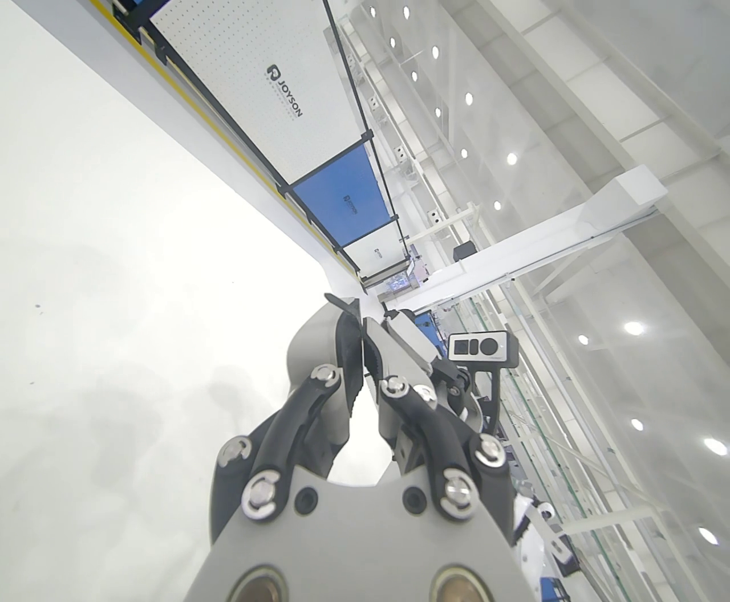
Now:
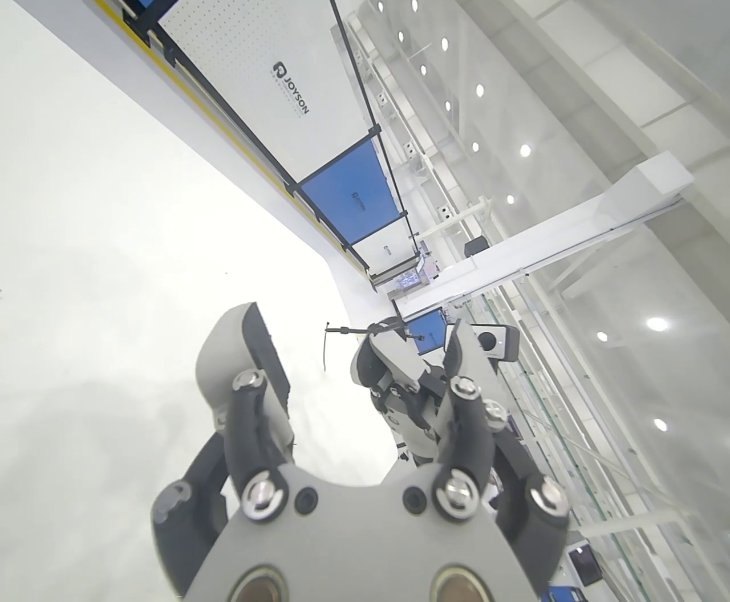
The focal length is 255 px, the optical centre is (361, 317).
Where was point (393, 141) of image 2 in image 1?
[384, 145]
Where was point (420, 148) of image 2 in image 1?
[410, 153]
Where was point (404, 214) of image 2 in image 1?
[394, 218]
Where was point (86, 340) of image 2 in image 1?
[111, 351]
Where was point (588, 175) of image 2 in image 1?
[571, 185]
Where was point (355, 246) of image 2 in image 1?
[346, 248]
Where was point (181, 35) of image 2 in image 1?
[173, 33]
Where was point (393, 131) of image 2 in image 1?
[384, 135]
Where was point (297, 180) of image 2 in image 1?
[289, 182]
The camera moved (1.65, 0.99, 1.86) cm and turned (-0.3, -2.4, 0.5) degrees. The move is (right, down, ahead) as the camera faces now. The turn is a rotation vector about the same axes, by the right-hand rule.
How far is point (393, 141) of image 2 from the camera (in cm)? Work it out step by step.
Same point in image 1: (384, 145)
Lens distortion: small
Corrected for the turn = (384, 145) rotated by (0.3, 2.4, -0.5) degrees = (393, 142)
Shift in y = 142 - 141 = 1 px, too small to triangulate
Depth by eye: about 564.5 cm
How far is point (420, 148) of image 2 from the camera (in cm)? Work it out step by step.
Same point in image 1: (410, 153)
Lens distortion: small
Corrected for the turn = (410, 153) rotated by (0.3, 2.4, -0.5) degrees = (420, 149)
Shift in y = 149 - 148 = 1 px, too small to triangulate
Depth by eye: about 581.4 cm
